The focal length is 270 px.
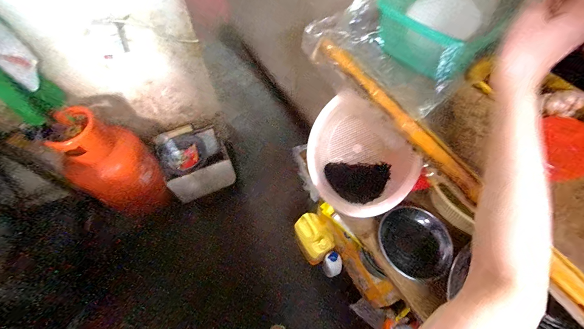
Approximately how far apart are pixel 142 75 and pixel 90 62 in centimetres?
17.9

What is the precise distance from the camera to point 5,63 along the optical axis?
0.809m

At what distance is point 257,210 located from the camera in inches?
63.40

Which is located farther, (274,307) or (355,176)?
(274,307)

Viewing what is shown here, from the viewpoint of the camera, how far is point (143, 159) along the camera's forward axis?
1.240m

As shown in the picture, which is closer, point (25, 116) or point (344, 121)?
point (344, 121)

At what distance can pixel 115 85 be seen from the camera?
1.075 m

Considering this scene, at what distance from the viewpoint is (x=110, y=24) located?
89.1cm

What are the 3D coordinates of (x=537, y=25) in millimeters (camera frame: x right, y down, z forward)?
(251, -141, 272)

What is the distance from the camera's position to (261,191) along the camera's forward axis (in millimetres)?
1705

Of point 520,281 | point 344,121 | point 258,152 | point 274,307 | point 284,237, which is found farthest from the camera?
point 258,152

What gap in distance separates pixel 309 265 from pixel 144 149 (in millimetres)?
989

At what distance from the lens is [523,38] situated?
276 mm

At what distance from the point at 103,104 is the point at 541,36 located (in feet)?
4.422

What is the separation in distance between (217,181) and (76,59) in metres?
0.778

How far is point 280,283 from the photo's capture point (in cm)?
135.9

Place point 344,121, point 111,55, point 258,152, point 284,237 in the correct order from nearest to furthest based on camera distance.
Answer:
point 344,121
point 111,55
point 284,237
point 258,152

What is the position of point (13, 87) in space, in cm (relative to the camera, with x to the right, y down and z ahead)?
(-96.0, -26.4, 91.7)

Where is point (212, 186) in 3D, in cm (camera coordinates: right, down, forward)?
(-43.1, 11.8, 144.8)

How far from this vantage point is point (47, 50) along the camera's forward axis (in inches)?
33.45

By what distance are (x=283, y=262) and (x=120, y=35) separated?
4.034 feet

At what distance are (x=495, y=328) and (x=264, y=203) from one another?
4.653ft

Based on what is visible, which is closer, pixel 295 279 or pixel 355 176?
pixel 355 176
